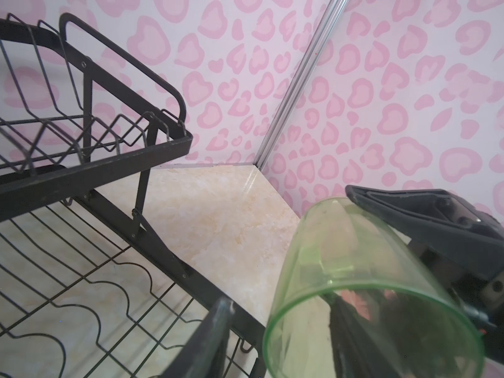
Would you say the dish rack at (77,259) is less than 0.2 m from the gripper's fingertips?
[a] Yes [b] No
[b] No
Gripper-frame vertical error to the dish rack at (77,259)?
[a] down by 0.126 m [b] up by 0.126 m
[a] down by 0.126 m
